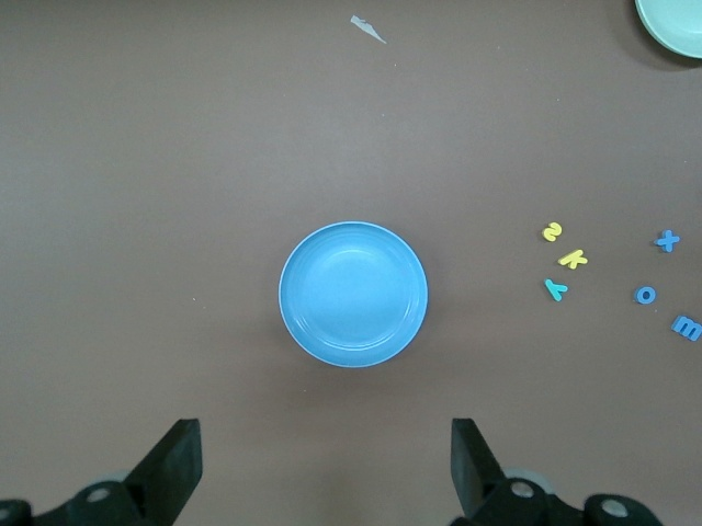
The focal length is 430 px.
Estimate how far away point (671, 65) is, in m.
0.55
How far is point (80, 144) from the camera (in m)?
0.57
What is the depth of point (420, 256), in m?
0.58
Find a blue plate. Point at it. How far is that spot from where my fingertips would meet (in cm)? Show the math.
Where the fingertips would meet: at (327, 428), depth ≈ 16.4 cm
Blue plate: at (352, 293), depth ≈ 58.3 cm
Ahead = object depth - fingertip depth = 58.3 - 16.4 = 41.9 cm
Right of the fingertips ≈ 0.8 cm
Down from the fingertips ≈ -2.8 cm
Straight-line distance = √(ahead² + right² + down²) = √(41.9² + 0.8² + (-2.8)²) = 42.0 cm
